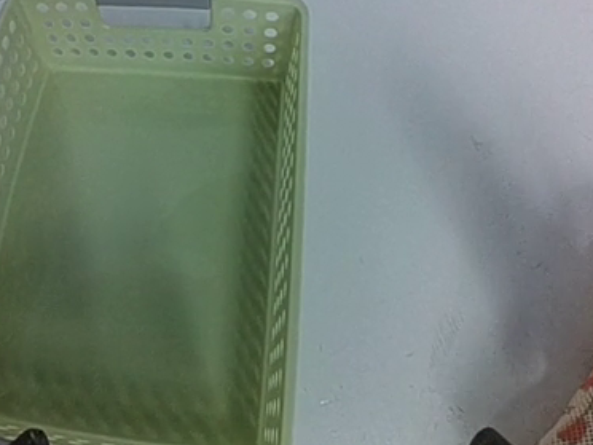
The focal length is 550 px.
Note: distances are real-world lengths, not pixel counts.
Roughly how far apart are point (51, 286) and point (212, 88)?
184 millimetres

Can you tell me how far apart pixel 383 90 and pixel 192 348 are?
0.24 meters

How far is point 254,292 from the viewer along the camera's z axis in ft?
1.12

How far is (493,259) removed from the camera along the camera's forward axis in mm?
370

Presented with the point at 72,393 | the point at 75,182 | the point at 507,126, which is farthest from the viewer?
the point at 507,126

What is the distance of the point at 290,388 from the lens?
9.95 inches

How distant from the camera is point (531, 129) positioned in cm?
41.5

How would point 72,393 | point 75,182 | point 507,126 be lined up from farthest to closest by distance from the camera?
point 507,126
point 75,182
point 72,393

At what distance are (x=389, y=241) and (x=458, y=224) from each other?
2.13 inches

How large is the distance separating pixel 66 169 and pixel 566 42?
0.46m

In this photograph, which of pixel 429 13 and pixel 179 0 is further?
pixel 429 13

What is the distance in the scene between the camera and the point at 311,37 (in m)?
0.42

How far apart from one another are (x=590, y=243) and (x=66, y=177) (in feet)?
1.29

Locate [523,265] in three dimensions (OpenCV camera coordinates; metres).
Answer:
(0.164, 0.032, 0.371)

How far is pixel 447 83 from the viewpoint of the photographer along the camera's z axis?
42.2cm

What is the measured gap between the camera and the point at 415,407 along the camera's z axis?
327 millimetres

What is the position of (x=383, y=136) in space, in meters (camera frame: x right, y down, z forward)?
(0.064, -0.063, 0.397)

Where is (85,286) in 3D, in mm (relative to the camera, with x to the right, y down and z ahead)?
(-135, 42, 331)

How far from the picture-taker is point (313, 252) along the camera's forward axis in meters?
0.36

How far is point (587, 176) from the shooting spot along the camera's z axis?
0.41 meters

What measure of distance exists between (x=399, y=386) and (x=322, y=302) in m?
0.07

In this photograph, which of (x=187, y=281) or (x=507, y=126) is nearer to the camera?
(x=187, y=281)

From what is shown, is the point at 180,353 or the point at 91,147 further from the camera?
the point at 91,147
